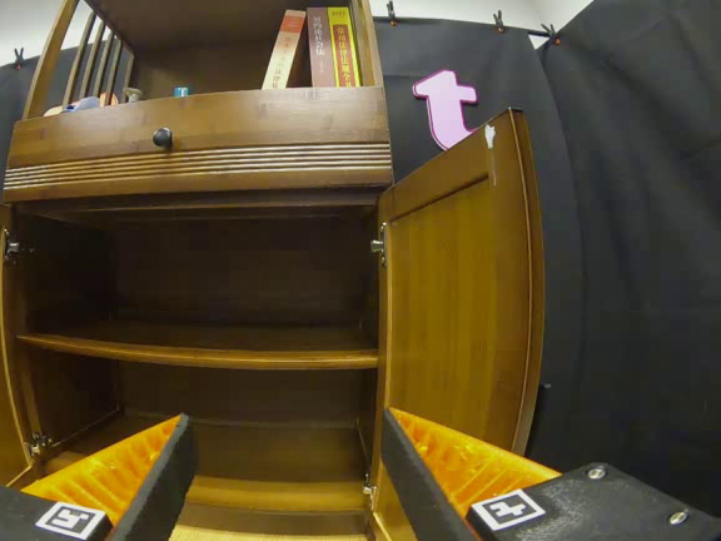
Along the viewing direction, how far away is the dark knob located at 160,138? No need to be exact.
about 449 mm
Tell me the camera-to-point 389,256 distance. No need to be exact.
about 499 mm
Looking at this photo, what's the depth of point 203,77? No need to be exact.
about 898 mm
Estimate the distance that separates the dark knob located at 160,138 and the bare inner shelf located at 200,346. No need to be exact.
about 351 mm
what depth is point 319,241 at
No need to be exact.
about 920 mm
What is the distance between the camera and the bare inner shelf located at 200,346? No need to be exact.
about 564 mm
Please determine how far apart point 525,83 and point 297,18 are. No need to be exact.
about 835 mm
